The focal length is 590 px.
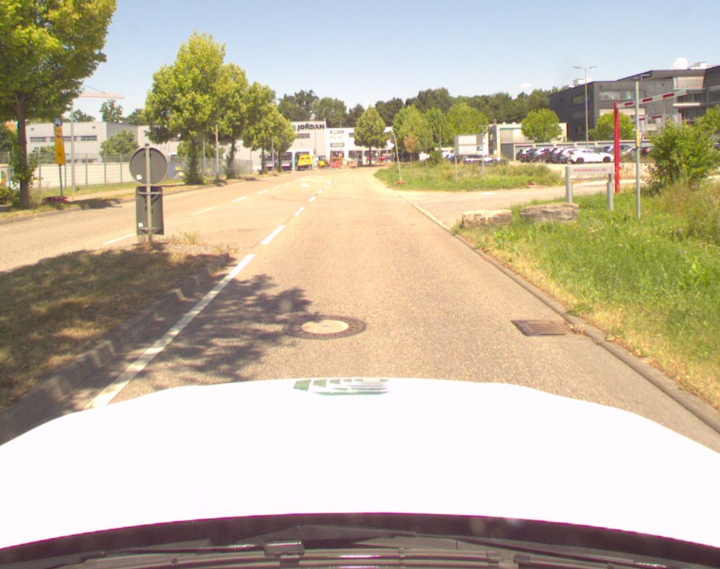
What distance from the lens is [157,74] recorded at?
31502 mm

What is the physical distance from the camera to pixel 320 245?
10.6 meters

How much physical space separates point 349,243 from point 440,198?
12.7 meters

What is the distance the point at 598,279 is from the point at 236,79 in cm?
3915

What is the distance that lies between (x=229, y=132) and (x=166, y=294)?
37462mm

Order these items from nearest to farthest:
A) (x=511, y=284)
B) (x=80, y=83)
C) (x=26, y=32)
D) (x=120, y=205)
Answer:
(x=511, y=284)
(x=26, y=32)
(x=80, y=83)
(x=120, y=205)

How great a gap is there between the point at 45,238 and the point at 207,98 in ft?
68.9

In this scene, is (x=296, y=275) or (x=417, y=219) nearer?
(x=296, y=275)

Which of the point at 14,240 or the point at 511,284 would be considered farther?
the point at 14,240

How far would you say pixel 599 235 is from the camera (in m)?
9.21

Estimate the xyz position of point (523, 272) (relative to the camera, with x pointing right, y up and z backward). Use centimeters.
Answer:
(206, 19, -775)

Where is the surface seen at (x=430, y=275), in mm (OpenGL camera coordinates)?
(907, 149, -7999)

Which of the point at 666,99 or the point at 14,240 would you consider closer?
the point at 14,240

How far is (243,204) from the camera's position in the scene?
21123 mm

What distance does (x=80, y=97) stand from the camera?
17381 mm

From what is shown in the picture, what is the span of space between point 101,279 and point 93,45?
1274 centimetres

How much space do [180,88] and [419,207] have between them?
19111 millimetres

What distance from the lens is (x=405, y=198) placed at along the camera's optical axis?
933 inches

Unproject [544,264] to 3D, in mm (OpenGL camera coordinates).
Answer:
(2366, 291, -7857)

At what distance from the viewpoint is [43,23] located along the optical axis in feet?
48.4

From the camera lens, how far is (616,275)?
6752mm

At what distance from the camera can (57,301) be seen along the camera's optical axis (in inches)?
226

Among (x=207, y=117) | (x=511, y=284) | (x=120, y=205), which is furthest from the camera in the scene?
(x=207, y=117)
